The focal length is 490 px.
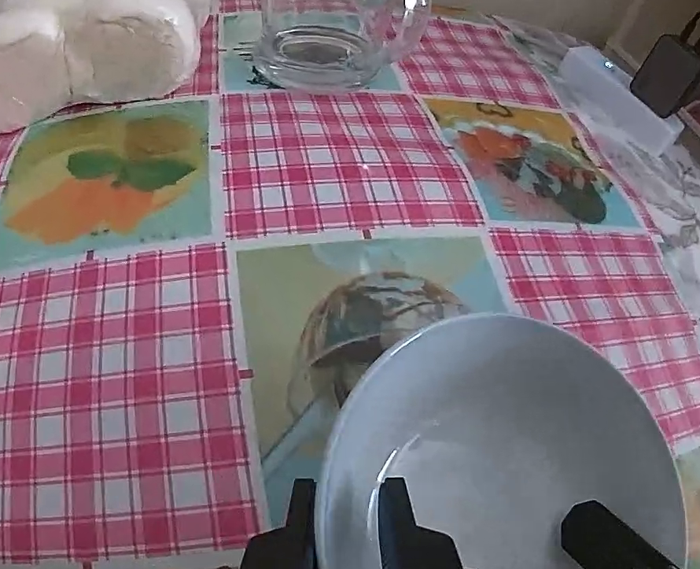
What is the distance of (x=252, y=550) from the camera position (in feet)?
0.273

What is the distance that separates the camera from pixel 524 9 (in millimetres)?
461

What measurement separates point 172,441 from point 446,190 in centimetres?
17.3

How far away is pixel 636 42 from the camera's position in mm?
465

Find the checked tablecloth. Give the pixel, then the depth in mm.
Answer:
[94, 380], 159 mm

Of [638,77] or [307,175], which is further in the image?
[638,77]

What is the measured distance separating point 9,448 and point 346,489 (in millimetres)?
126

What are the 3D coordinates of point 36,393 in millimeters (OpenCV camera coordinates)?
(-119, 36, 151)

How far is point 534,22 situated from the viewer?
0.476 metres

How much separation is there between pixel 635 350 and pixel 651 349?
13 mm

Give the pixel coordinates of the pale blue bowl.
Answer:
(503, 459)

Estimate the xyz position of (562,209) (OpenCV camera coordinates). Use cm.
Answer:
(11.9, -4.6, 25.3)

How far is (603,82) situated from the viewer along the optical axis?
13.43 inches

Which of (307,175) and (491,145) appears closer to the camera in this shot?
(307,175)

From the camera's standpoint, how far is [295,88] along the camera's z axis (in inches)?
11.11

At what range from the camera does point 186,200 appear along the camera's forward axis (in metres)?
0.211

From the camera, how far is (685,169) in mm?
338

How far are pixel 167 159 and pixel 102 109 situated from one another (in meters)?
0.071

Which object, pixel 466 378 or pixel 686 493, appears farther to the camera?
pixel 686 493
